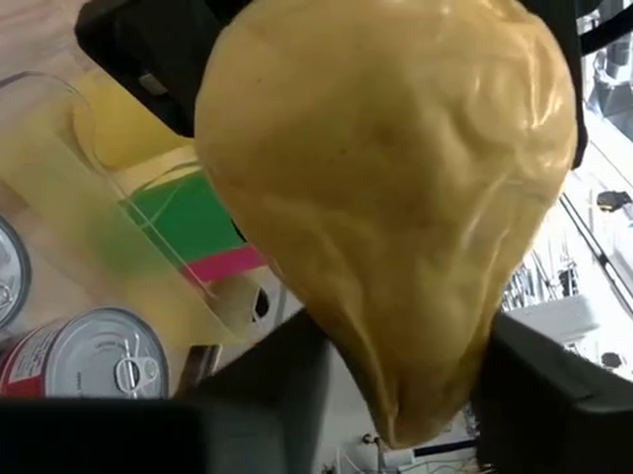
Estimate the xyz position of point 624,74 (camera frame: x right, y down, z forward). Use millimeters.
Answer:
(2564, -1360, 3352)

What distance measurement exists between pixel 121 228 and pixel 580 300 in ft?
14.378

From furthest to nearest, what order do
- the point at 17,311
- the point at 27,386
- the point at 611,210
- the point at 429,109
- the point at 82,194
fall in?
the point at 611,210 > the point at 82,194 > the point at 17,311 > the point at 27,386 > the point at 429,109

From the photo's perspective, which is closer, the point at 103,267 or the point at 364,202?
the point at 364,202

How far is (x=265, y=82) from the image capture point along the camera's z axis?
70mm

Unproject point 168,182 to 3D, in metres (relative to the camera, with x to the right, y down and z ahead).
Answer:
(-0.118, -0.044, 0.354)

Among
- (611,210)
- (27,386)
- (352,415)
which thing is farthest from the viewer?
(611,210)

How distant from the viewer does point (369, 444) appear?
3.366 m

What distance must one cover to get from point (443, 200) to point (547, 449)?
0.135 ft

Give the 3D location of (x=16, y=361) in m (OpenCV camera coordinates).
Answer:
(-0.157, 0.065, 0.238)

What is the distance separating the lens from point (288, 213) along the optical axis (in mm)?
75

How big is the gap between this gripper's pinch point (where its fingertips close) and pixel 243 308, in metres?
0.360

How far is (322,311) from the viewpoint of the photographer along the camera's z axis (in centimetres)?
8.0

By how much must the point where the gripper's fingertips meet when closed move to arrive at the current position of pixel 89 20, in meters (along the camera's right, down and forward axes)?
(-0.093, -0.089, 0.037)

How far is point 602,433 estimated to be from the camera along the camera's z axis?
0.049 metres

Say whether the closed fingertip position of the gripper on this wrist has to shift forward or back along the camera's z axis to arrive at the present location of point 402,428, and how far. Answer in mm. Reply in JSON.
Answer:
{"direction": "back", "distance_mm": 24}

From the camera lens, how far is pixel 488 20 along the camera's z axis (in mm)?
68

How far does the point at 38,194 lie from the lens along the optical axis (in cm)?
31.9

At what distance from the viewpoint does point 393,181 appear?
0.223ft

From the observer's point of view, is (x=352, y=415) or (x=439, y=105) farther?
(x=352, y=415)

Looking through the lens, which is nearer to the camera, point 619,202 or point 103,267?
point 103,267

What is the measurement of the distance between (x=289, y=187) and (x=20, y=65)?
39.0cm

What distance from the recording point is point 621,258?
355.8 cm

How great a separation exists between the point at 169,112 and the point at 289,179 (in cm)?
12.0

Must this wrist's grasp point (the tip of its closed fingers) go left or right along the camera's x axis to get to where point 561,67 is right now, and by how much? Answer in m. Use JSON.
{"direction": "right", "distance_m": 0.025}

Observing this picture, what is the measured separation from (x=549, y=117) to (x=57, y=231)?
356 millimetres

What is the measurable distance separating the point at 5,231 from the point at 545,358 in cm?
30.1
